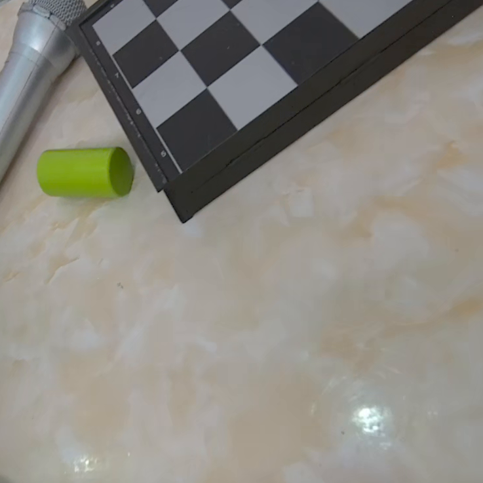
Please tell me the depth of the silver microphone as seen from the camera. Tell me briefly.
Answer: Maybe 13 inches.
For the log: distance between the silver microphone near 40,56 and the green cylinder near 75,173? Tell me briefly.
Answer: Approximately 4 inches.
